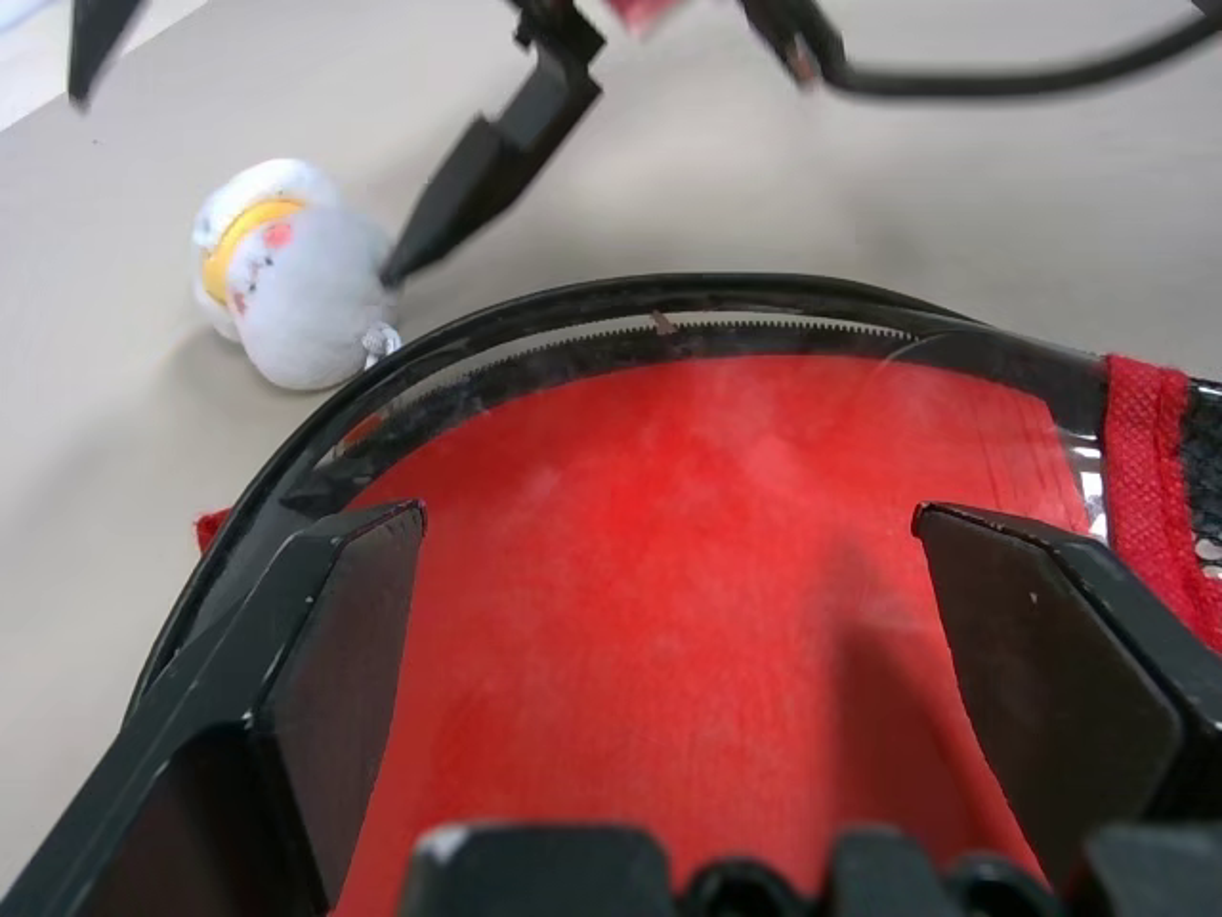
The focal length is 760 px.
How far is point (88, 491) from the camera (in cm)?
19.8
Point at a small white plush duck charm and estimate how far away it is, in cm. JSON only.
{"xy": [291, 258], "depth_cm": 20.0}
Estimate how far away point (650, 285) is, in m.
0.163
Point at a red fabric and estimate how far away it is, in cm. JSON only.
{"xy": [1148, 396], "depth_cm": 13.2}
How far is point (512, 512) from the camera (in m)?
0.136
